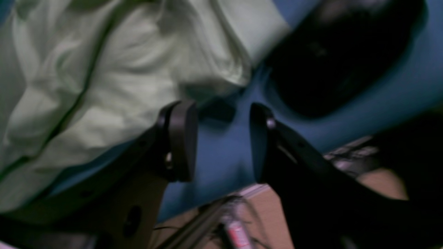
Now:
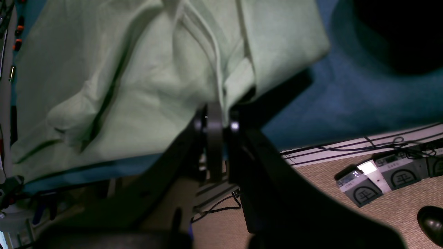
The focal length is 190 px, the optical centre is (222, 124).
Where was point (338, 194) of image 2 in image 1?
hidden
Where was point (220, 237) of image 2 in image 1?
out of view
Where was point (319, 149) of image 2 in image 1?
hidden
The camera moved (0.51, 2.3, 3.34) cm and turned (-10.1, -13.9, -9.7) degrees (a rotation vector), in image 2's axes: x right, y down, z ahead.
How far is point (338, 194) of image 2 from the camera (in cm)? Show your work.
Same point in image 1: hidden, so can't triangulate
Depth by eye ≈ 64.7 cm
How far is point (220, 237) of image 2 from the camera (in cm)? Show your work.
Same point in image 1: out of view, so can't triangulate
Depth by eye ≈ 88.8 cm
